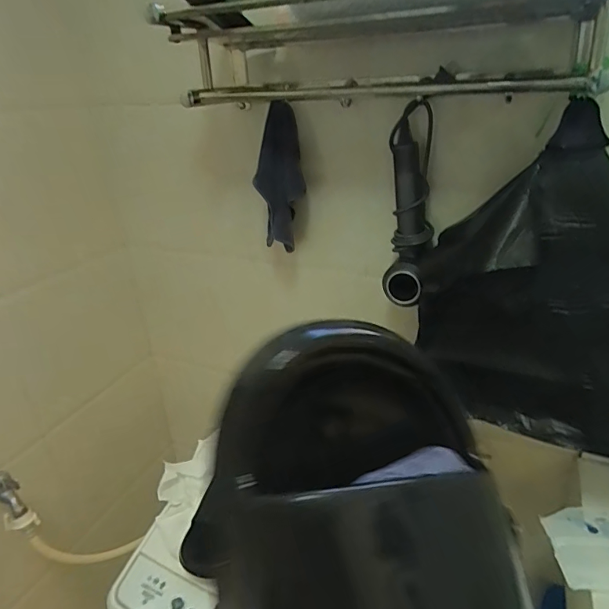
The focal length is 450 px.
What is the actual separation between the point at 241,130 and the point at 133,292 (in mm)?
602

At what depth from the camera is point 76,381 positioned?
3.091 ft

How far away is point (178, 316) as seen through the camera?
1.228 meters

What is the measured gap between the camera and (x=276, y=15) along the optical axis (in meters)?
0.571

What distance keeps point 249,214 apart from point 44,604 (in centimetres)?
95.1

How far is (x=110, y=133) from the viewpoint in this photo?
3.161 feet

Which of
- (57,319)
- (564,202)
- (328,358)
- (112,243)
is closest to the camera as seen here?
(328,358)

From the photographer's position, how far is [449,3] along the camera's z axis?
0.497 metres

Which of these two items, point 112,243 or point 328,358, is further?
point 112,243

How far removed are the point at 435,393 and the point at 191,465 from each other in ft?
2.378

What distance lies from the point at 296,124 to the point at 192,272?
56.1 centimetres

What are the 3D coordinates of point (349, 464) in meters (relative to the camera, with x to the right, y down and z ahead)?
(0.018, 0.065, 0.182)

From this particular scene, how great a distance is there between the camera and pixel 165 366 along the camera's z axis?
49.00 inches

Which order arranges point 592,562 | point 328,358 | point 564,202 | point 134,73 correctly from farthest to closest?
point 134,73, point 592,562, point 564,202, point 328,358

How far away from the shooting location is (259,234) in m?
1.080

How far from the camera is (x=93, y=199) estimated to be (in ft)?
3.589

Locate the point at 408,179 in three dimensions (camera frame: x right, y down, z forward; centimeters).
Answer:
(15.5, -18.7, 67.2)

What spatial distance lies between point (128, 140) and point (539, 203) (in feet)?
2.670

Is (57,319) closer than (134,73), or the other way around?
(134,73)

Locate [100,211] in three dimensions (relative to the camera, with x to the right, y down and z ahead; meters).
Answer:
(-0.509, -0.231, 1.122)

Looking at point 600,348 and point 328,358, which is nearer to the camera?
point 328,358

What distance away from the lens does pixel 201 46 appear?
2.192ft

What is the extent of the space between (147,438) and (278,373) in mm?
991
